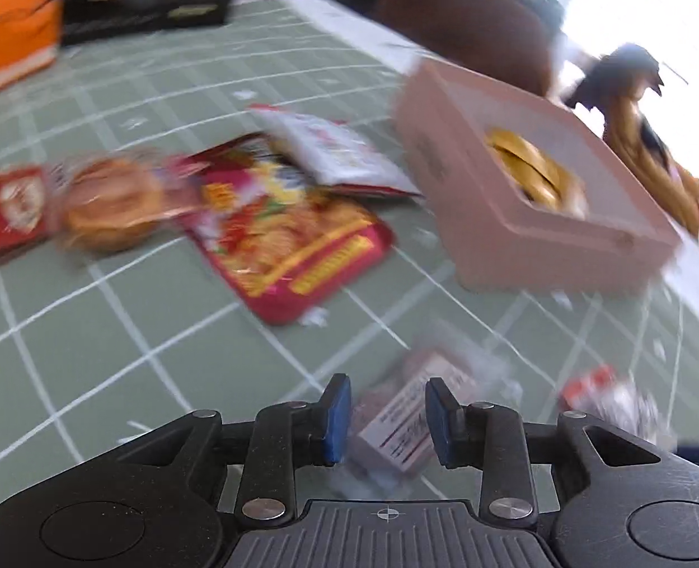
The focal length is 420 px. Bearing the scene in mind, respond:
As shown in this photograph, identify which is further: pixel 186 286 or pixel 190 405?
pixel 186 286

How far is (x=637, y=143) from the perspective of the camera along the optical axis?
60.45 inches

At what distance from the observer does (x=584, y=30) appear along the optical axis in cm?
166.6

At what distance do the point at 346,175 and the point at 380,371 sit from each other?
10.5cm

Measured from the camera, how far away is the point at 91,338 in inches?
6.05

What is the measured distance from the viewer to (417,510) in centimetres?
6.0

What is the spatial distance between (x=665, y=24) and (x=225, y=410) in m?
4.786

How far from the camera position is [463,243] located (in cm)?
23.9

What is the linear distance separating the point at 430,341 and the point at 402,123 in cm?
20.5

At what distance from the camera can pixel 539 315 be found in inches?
9.60

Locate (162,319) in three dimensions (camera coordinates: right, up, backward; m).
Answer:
(-0.083, -0.015, -0.171)

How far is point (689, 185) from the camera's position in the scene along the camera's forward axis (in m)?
1.583

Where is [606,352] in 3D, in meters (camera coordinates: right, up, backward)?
(0.172, -0.047, -0.242)

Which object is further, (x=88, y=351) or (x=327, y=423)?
(x=88, y=351)

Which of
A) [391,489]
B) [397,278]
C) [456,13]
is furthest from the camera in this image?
[456,13]

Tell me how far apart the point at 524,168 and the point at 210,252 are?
264 millimetres

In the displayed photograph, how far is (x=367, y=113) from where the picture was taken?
351 mm
